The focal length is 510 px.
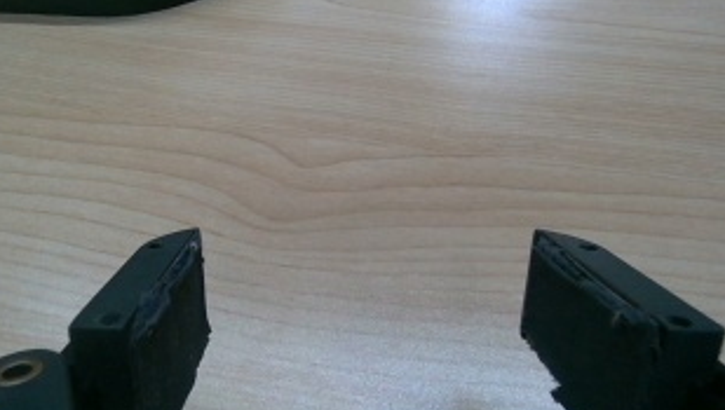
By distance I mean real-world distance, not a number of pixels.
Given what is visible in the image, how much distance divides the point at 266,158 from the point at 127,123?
63 mm

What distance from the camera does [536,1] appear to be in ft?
0.79

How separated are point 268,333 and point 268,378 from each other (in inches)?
0.51

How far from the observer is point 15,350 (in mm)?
138

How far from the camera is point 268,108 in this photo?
0.20 meters

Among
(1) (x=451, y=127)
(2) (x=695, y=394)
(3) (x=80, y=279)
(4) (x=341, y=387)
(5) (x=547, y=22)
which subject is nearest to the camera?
(2) (x=695, y=394)

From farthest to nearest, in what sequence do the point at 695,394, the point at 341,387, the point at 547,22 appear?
the point at 547,22
the point at 341,387
the point at 695,394

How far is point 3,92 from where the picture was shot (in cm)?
21.5

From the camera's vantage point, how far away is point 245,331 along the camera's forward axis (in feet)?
0.47

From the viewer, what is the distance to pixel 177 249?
8.7cm

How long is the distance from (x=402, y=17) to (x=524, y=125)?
8.4 cm

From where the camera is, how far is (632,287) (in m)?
0.08

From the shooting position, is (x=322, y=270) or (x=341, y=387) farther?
(x=322, y=270)

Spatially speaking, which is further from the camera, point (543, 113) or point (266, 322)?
point (543, 113)

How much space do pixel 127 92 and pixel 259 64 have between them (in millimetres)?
57

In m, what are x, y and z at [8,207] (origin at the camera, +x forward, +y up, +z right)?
(0.173, -0.001, -0.127)

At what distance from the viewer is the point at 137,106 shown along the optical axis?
20.6 centimetres

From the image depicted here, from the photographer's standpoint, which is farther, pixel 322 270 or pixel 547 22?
pixel 547 22

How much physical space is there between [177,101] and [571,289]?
173 mm

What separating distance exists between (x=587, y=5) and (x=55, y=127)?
0.23 meters

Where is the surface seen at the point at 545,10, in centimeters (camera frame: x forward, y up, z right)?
(23.7, 8.6, 8.0)

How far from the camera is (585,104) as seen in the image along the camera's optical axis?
0.20 meters

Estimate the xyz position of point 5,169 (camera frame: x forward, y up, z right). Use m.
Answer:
(0.185, 0.014, -0.137)
